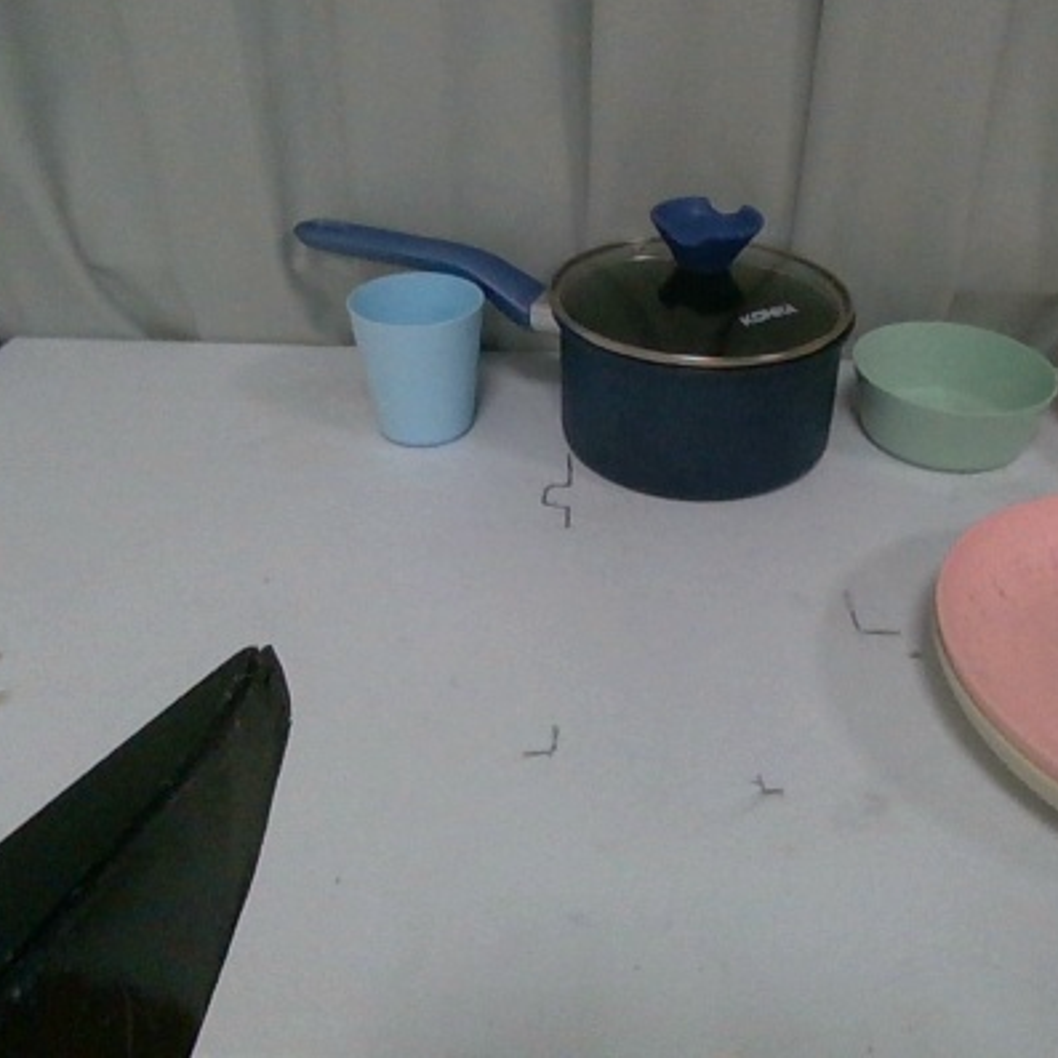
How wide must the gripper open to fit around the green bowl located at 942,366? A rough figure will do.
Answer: about 0.12 meters
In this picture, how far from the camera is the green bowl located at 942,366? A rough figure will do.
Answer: about 0.68 meters
